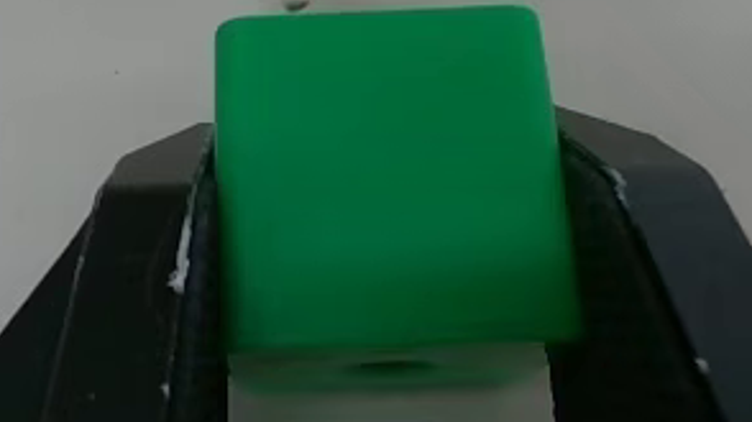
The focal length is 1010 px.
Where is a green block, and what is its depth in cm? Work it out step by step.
Position in the image: (397, 182)
Opposite edges: (221, 208), (560, 188)
Span in the image = √((560 - 221)² + (208 - 188)²) = 340 px
Physical span ≈ 2.6 cm
Depth = focal length · physical span / span in the image = 1010 · 2.6 / 340 = 7.7 cm
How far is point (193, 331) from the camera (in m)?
0.07
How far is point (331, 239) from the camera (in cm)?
7.5
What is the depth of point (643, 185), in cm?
7.2
